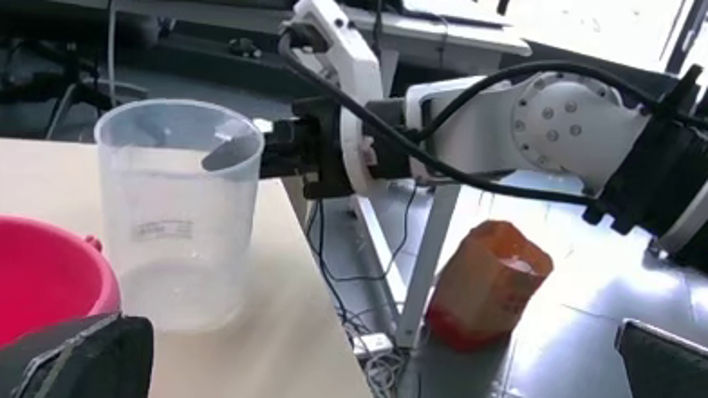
Input: Does the cup located at (170, 228) measure wider than 3.7 centimeters across?
Output: Yes
Input: The cup located at (170, 228) — real length (cm)? No need to be exact.
Output: 13
